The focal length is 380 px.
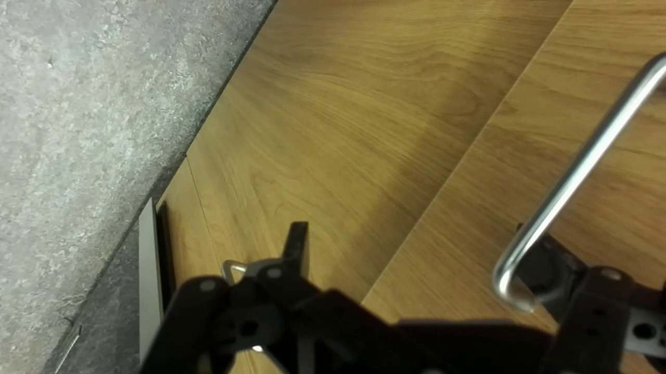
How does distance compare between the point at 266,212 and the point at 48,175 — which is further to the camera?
the point at 48,175

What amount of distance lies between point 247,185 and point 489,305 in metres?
0.341

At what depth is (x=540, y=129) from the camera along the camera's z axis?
193 mm

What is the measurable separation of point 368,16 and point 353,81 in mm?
85

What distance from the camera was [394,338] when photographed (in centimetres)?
8.0

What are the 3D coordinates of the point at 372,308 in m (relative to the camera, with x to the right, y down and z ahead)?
(0.023, 0.072, 0.226)

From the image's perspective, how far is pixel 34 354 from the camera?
2.909 feet

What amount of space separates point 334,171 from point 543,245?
0.215 meters

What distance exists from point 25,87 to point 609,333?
89.5 cm

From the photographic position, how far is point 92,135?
2.516 ft

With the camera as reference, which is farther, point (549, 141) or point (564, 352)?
point (549, 141)

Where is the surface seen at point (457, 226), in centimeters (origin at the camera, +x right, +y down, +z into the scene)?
(6.6, 2.1, 20.6)

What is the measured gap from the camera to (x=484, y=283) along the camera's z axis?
0.181 m

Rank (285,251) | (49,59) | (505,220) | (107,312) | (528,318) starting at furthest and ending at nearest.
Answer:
(107,312)
(49,59)
(505,220)
(528,318)
(285,251)

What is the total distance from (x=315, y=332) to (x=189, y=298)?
37 millimetres

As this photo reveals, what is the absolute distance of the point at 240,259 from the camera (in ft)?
1.304

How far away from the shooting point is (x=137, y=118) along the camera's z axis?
2.587ft

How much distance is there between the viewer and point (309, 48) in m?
0.494

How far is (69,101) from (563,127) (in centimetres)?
83.3

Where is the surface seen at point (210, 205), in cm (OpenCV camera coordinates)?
(-17.0, 2.5, 52.5)

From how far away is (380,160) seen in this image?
294 mm

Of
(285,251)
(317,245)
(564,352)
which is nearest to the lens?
(564,352)

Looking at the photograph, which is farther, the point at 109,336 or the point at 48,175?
the point at 109,336
